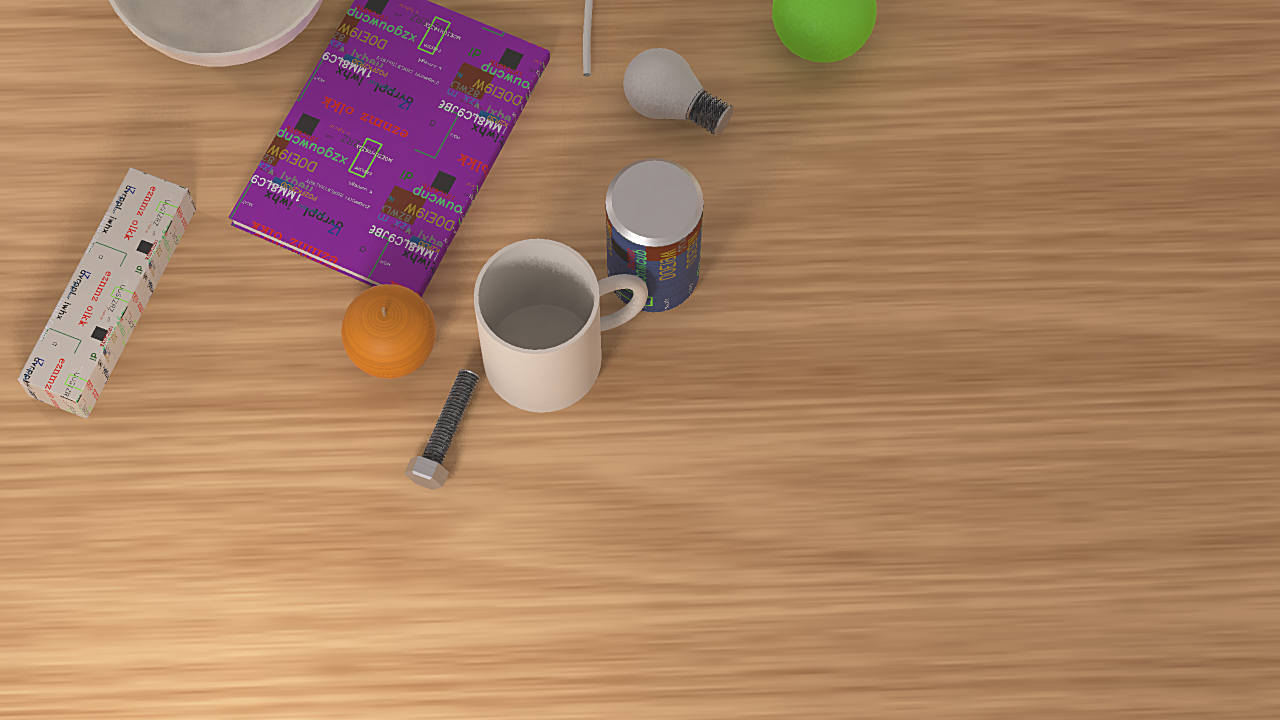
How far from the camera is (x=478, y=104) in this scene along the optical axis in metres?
1.771

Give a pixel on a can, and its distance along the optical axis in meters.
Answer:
[655, 231], 1.614 meters

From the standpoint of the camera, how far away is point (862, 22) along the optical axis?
1.751 metres

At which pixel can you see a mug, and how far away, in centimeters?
(545, 314), 171.9 centimeters

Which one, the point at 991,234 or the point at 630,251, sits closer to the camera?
the point at 630,251

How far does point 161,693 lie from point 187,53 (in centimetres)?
45.6

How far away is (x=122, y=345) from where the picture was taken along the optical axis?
170.8cm

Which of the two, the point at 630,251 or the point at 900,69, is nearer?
the point at 630,251

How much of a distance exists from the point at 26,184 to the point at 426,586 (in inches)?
16.89

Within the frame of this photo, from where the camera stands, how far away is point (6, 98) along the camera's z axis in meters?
1.788

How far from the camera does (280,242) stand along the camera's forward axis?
174.1 centimetres

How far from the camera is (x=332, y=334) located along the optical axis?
171.8 centimetres

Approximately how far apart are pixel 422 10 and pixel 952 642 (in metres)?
0.610

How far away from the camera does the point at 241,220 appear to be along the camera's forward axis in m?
1.736

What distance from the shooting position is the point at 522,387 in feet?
5.432

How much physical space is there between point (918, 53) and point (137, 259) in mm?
593

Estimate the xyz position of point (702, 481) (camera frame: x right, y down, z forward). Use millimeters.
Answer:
(43, 85, 1677)

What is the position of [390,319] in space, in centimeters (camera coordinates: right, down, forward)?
(-17.1, -2.8, 165.6)
